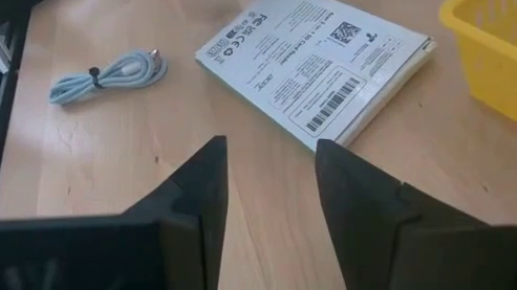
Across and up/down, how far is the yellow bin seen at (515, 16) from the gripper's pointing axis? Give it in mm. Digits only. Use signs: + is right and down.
103, -40

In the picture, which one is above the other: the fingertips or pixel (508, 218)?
the fingertips

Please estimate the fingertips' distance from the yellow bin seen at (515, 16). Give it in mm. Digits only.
123

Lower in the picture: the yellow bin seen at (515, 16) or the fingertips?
the fingertips

